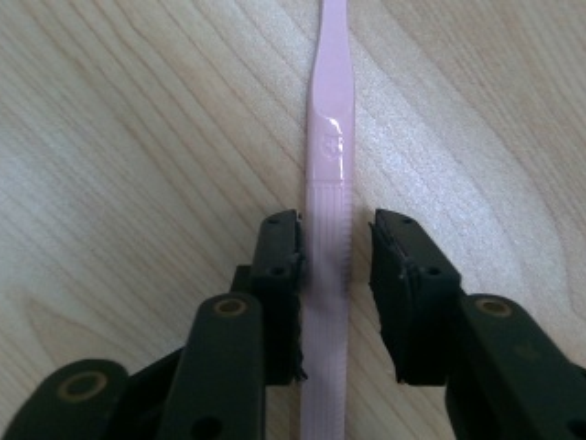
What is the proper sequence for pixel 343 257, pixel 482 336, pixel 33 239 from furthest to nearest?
1. pixel 33 239
2. pixel 343 257
3. pixel 482 336

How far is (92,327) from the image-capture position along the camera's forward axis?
11.8cm

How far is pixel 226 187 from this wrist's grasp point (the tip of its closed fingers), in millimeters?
34

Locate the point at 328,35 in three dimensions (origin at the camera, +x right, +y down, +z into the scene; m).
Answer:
(0.010, -0.050, 0.108)

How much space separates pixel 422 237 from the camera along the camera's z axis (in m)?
0.081

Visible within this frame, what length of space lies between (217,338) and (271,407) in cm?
5.4

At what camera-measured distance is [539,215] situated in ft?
0.371

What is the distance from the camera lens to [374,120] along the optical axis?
0.365ft

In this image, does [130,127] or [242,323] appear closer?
[242,323]

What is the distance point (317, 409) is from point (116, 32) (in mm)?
113

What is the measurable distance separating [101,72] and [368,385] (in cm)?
11.9

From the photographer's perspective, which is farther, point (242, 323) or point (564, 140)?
point (564, 140)

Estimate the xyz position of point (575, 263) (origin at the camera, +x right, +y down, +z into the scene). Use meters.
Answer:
(0.083, 0.013, 0.114)

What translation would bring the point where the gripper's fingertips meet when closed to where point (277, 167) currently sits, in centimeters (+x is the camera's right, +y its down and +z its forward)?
(-1.6, -2.1, 0.1)

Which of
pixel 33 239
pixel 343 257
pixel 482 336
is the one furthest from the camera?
pixel 33 239

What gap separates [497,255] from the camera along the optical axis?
0.376 feet

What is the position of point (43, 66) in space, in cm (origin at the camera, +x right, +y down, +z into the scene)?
(-6.9, -4.3, 11.1)

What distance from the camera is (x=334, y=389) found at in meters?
0.098

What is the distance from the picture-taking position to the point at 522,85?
10.9 cm

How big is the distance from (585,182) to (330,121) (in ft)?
0.248

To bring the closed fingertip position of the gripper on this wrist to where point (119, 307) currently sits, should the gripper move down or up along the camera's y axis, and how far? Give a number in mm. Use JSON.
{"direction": "down", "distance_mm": 19}

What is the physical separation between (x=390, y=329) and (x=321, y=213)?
3.2 cm

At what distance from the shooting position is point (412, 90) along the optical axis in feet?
0.362

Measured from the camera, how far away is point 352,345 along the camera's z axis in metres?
0.110

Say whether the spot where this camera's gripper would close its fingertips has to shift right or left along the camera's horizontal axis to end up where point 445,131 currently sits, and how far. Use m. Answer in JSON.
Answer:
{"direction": "right", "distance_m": 0.032}

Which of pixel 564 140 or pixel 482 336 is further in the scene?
pixel 564 140

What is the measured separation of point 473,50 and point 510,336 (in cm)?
8.3
